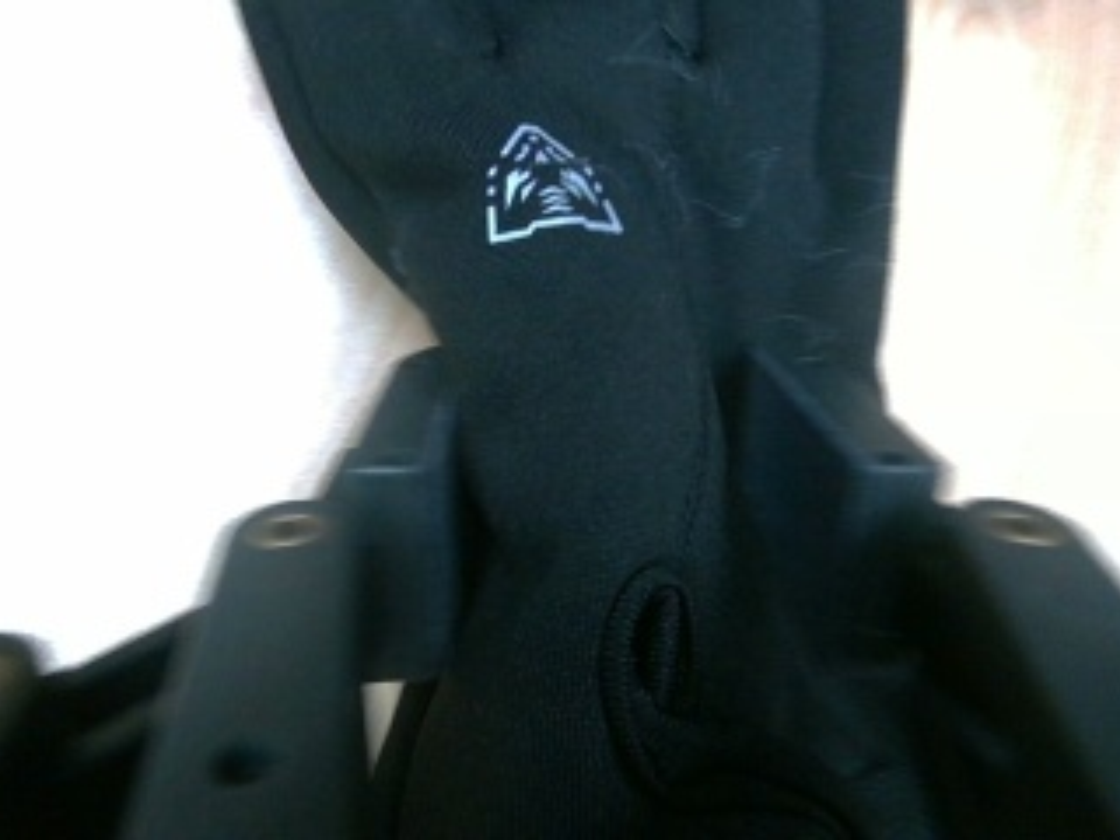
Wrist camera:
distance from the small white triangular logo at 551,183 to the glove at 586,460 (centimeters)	4
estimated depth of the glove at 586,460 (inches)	4
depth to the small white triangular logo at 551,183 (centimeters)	10
